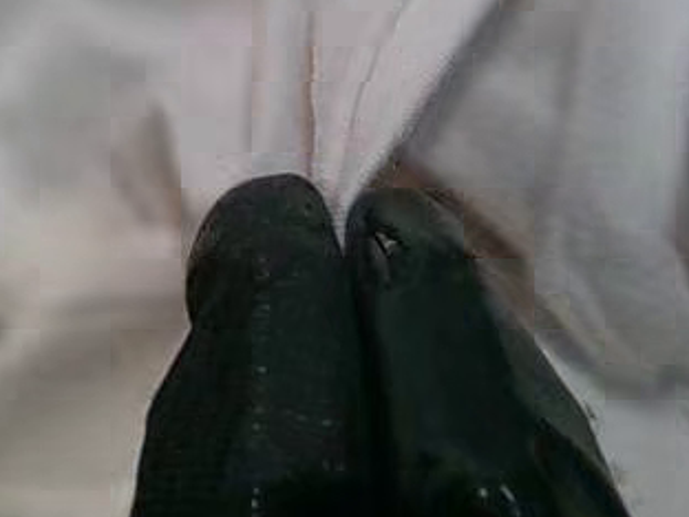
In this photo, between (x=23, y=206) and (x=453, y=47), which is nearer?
(x=453, y=47)

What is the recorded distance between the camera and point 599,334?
0.440ft

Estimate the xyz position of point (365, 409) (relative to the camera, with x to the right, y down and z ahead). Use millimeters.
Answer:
(1, 11, 68)

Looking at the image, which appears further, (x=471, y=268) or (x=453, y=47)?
(x=453, y=47)

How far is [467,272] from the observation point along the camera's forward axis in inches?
3.05

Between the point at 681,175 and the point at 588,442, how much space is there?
0.06m

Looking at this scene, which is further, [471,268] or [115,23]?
[115,23]

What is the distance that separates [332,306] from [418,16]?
0.05 metres

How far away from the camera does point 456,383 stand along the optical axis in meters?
0.07

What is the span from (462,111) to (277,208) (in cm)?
4.1

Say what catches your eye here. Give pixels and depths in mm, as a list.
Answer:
- cloth [405,45]: 109 mm

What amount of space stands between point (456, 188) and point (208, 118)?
0.04m

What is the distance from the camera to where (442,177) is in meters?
0.12

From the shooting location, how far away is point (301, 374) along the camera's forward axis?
2.61 inches

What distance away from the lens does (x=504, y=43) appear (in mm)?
120

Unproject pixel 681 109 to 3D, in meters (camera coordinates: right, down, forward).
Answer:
(0.043, -0.019, 0.118)

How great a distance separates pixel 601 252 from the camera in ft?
0.40

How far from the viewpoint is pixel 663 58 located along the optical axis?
0.390 feet
